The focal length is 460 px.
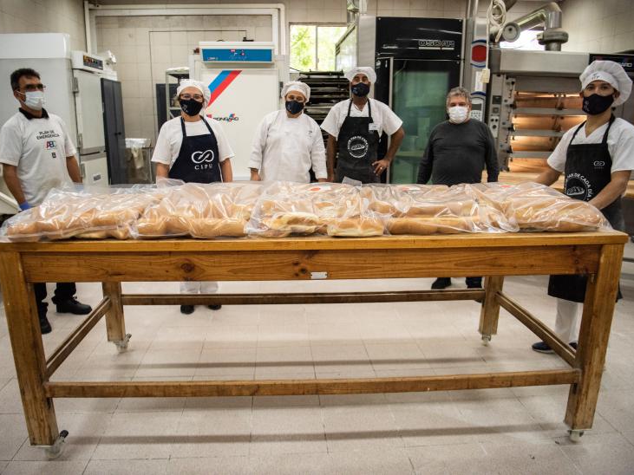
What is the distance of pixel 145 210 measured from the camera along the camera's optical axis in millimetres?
1694

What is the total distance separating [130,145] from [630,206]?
6.66 metres

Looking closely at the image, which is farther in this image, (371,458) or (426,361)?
(426,361)

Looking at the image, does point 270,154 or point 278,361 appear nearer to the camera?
point 278,361

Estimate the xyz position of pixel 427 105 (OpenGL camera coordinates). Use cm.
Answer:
(109, 131, -459)

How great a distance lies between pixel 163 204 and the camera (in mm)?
1675

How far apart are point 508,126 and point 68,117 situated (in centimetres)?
453

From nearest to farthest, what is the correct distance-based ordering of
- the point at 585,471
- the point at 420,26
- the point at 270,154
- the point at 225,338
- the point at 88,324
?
the point at 585,471 < the point at 88,324 < the point at 225,338 < the point at 270,154 < the point at 420,26

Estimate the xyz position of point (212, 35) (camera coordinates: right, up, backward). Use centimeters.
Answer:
(-170, 326, -750)

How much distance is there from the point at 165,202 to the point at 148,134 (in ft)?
22.4

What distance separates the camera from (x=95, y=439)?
6.18 ft

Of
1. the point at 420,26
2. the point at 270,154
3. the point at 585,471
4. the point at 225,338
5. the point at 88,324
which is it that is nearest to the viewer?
the point at 585,471

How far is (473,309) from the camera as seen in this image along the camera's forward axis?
322 centimetres

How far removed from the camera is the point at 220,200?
5.69 feet

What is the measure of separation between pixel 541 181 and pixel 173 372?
7.48ft

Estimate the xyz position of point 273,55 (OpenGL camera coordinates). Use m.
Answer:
(-0.40, 1.67, -4.27)

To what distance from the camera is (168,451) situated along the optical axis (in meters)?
1.81

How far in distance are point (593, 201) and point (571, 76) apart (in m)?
2.99

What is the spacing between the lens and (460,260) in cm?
165

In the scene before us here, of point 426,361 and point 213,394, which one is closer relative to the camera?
point 213,394

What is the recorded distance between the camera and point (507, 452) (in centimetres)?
182

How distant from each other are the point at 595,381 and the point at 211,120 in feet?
8.67

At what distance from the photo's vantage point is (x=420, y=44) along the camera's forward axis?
14.3 ft
